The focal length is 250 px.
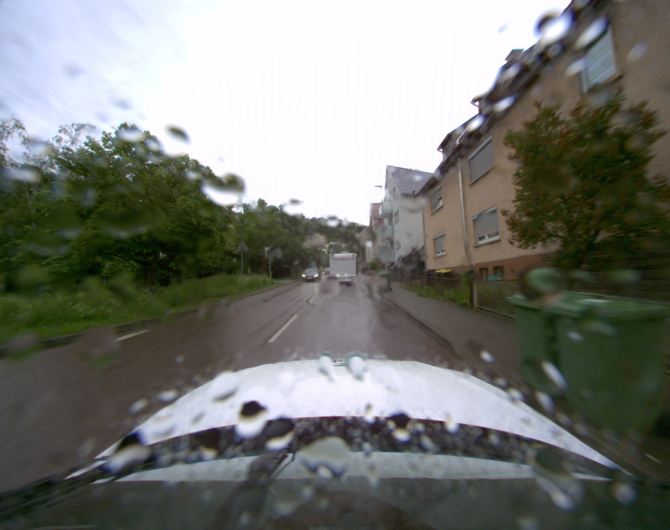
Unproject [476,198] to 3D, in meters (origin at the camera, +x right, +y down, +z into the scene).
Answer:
(6.08, -2.87, 11.20)

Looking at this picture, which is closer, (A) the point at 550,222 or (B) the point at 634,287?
(A) the point at 550,222

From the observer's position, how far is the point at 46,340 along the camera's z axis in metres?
5.30

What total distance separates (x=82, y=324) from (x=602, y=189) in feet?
35.1

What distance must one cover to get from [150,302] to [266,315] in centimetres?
414

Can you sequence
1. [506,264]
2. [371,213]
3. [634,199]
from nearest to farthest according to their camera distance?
[634,199] → [506,264] → [371,213]

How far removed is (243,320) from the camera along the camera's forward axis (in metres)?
7.44

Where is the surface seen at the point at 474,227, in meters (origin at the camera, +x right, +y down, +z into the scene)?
(6.14, -1.63, 11.44)

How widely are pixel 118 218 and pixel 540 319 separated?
1130 cm

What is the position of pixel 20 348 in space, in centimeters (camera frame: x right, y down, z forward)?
(-641, 168, 504)

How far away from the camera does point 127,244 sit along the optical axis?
9053mm

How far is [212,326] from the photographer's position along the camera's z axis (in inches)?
262

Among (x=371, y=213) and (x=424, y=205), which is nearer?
(x=424, y=205)

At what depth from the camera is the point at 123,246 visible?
10272mm

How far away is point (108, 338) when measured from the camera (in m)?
5.98

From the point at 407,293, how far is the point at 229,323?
8448 millimetres

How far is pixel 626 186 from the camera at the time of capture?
436cm

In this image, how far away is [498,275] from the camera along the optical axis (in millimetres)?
9189

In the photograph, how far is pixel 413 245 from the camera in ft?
78.6

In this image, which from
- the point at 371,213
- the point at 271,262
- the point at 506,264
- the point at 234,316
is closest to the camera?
the point at 234,316

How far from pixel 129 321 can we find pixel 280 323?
4.04m

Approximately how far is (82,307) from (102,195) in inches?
128
